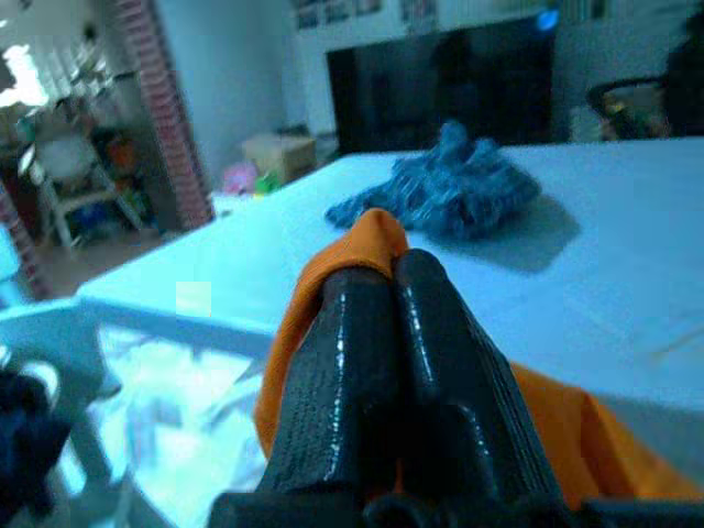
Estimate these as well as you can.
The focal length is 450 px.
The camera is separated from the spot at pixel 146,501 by 0.936 m.
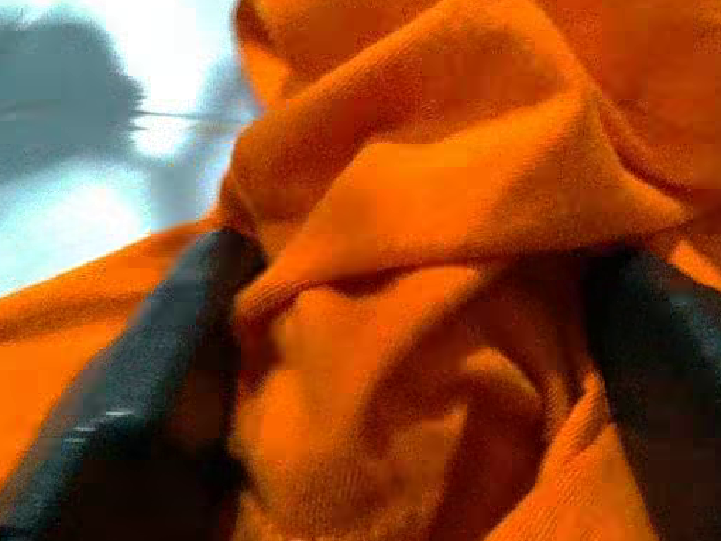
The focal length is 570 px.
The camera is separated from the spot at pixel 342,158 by 0.085 m.
